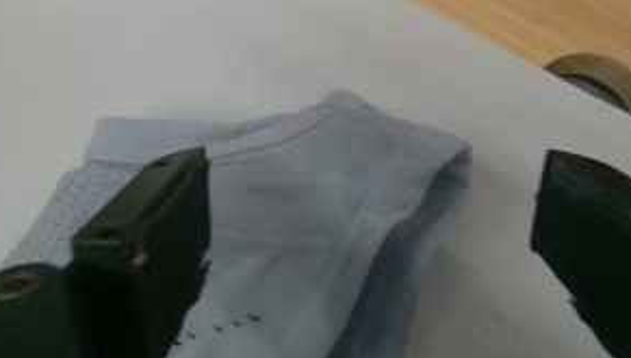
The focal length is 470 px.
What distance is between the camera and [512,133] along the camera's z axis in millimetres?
188

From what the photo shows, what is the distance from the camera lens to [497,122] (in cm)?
18.9

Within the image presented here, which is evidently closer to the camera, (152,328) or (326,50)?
(152,328)

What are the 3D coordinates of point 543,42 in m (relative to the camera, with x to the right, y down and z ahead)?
(0.110, -0.066, 0.221)

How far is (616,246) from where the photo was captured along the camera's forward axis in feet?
0.248

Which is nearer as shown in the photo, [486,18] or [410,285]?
[410,285]

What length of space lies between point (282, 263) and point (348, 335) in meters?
0.032

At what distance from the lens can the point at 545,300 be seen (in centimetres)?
16.7

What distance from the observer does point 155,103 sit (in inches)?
7.98

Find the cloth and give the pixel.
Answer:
[322,196]

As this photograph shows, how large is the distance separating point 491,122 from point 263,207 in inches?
3.85

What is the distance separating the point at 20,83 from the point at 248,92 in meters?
0.106

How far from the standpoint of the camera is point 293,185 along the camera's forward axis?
171 millimetres

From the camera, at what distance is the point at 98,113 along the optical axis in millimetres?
203

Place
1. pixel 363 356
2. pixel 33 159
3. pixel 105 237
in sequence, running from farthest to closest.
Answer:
pixel 33 159 → pixel 363 356 → pixel 105 237

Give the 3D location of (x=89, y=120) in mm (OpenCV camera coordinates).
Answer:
(-97, -25, 202)

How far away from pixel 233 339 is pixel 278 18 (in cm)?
14.1

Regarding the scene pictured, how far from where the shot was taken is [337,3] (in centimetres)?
21.7
